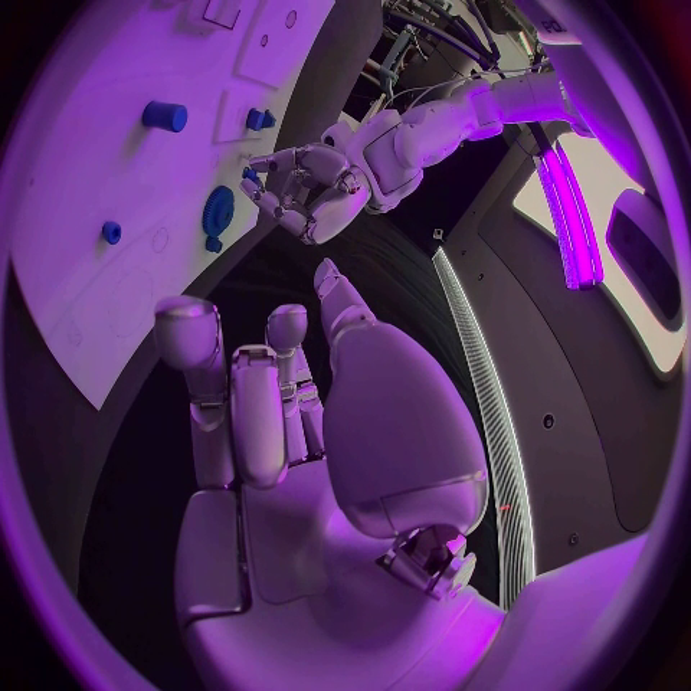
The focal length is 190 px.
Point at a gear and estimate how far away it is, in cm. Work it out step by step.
Position in the image: (218, 213)
Opposite edges: (214, 237), (222, 186)
Span in the image = sqrt((222 - 214)**2 + (237 - 186)**2) = 52 px
Actual span ~ 6.0 cm
Depth = focal length * actual span / span in the image = 190 * 6.0 / 52 = 21.9 cm
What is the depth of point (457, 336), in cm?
203.8
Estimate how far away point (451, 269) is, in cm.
265.7
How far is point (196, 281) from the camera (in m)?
0.258
